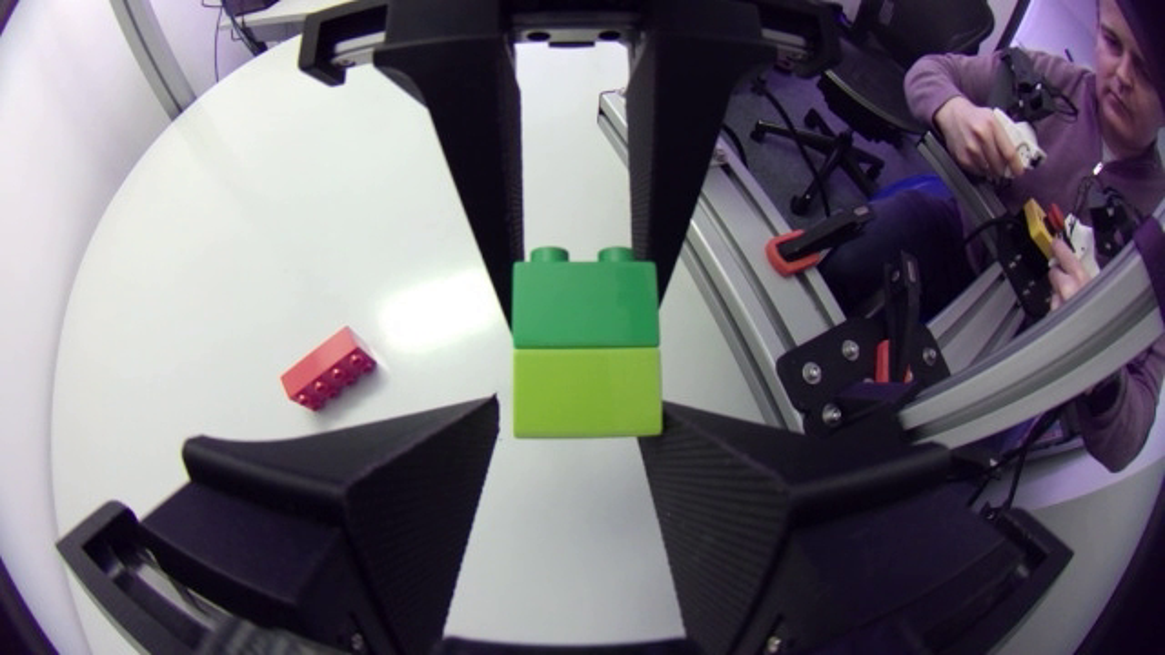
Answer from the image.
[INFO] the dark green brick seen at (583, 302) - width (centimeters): 1.8
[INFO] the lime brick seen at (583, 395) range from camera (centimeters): 8.7
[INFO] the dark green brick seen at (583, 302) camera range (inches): 3.5
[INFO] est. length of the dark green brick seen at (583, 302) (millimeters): 31
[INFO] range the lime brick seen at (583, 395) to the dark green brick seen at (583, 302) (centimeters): 2.0
